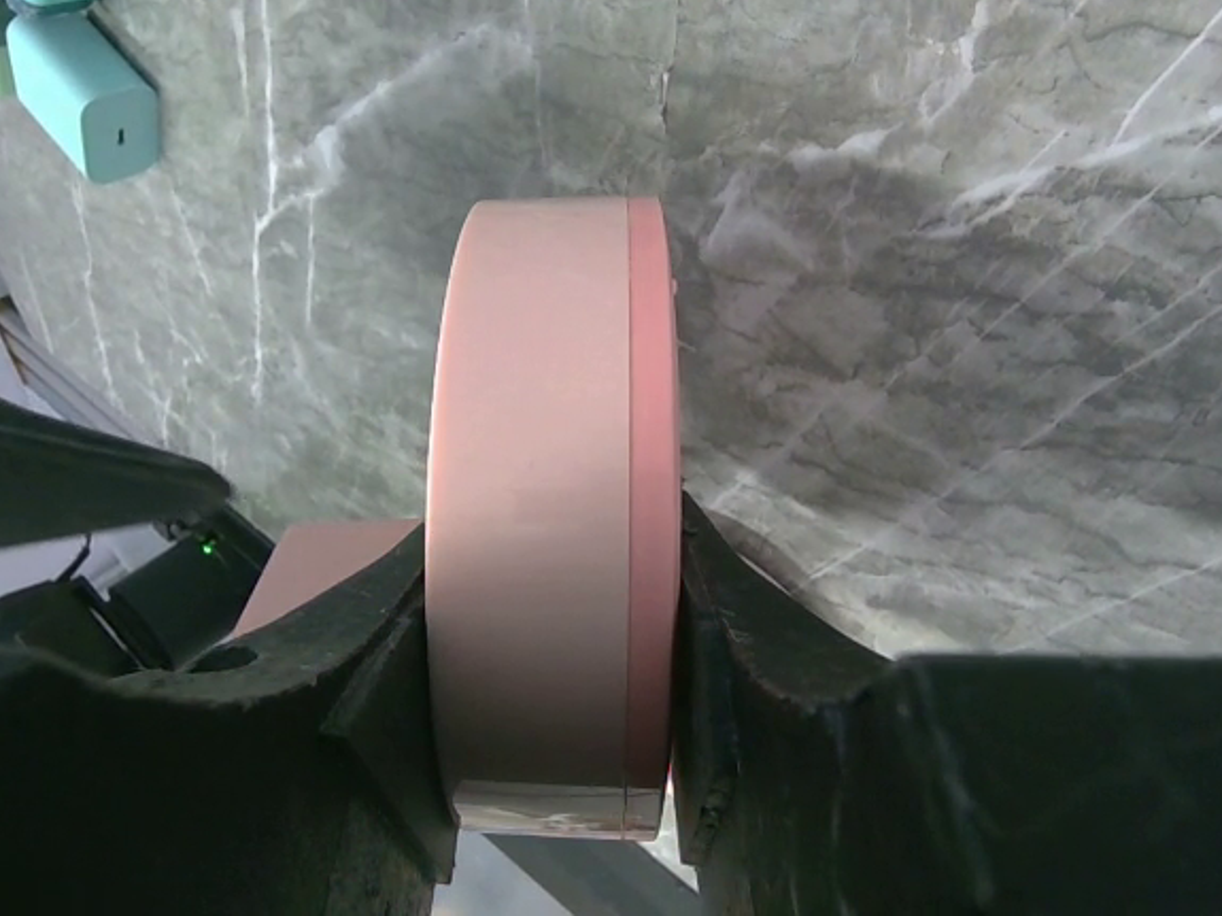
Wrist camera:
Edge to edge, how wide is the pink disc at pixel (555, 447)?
2.7 cm

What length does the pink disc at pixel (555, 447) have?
8.3 cm

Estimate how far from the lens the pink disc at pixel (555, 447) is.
9.1 cm

